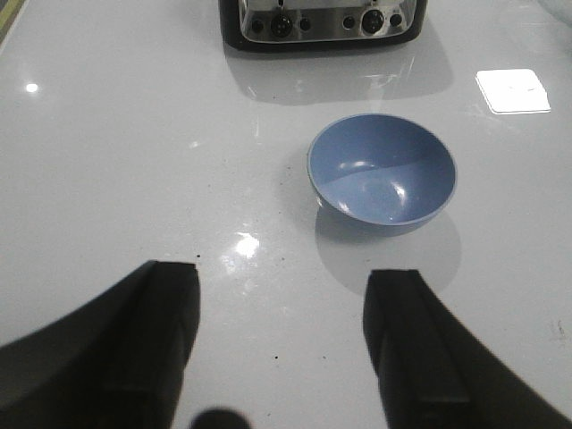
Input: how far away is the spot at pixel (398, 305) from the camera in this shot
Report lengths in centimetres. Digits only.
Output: 9.6
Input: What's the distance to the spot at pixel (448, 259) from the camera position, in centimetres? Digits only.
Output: 40.1
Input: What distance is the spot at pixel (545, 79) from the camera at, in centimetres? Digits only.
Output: 55.5
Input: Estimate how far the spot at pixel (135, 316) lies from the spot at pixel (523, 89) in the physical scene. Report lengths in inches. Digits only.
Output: 22.6
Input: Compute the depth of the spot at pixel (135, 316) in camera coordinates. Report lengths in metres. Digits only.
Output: 0.093
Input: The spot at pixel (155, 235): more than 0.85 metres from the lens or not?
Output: No
